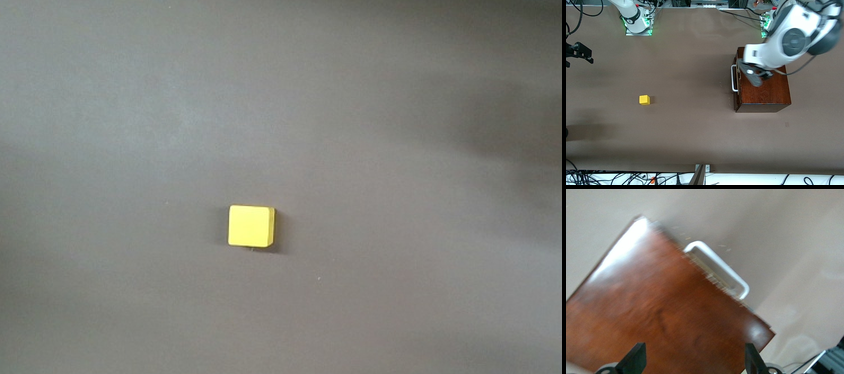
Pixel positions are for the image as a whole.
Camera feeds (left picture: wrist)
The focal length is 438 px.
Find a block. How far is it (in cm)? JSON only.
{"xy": [252, 228], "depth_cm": 54.6}
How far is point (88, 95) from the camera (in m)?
0.581
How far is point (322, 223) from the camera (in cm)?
59.0
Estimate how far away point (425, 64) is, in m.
0.567
